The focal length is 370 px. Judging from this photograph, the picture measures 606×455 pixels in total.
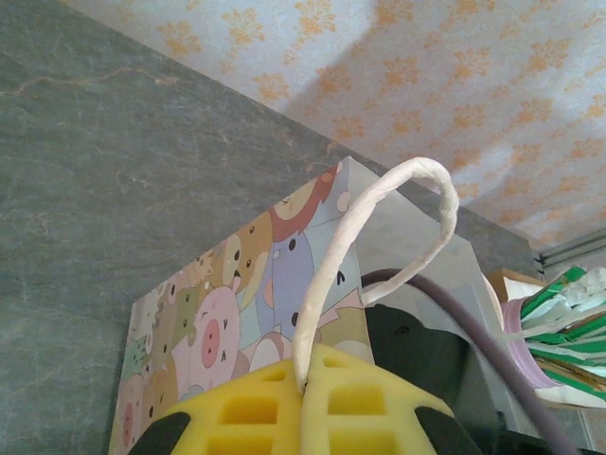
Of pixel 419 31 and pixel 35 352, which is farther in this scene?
pixel 419 31

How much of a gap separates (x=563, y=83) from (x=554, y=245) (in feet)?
1.581

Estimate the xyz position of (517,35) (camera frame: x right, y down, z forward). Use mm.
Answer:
(281, -247, 474)

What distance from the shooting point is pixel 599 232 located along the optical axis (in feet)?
2.633

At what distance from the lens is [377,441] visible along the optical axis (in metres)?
0.058

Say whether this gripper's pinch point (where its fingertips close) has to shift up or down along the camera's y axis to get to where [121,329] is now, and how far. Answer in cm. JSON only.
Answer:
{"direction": "down", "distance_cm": 6.1}

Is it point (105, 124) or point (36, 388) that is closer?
point (36, 388)

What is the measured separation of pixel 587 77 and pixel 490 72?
0.433 feet

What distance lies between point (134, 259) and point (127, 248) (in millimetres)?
14

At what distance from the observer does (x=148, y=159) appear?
17.42 inches

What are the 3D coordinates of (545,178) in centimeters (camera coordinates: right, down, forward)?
(46.0, -9.2, 68.6)

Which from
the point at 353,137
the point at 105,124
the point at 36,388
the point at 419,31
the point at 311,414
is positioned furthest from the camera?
the point at 353,137

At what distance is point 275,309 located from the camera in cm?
16.6

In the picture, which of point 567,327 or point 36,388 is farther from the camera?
point 567,327

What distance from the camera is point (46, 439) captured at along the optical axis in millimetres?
291

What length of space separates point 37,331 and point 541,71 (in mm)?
669

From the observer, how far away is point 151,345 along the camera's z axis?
0.293m

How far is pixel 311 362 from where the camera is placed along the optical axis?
81 mm

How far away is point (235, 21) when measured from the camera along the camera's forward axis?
483 millimetres

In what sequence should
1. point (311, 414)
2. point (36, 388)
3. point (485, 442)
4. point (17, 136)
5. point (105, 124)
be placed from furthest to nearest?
point (105, 124) > point (17, 136) > point (36, 388) > point (485, 442) > point (311, 414)

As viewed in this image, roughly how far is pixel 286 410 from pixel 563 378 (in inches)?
17.35

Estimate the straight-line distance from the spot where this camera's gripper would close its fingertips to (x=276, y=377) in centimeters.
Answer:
1.7

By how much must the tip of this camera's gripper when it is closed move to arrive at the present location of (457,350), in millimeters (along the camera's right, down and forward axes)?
(60, 12, 49)

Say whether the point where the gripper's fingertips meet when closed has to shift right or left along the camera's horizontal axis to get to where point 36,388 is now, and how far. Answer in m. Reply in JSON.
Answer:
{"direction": "left", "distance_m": 0.215}

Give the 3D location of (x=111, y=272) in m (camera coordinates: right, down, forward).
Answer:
(-0.186, 0.044, 0.367)

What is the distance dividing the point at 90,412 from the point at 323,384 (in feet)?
1.068

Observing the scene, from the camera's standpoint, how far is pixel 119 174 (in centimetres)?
41.6
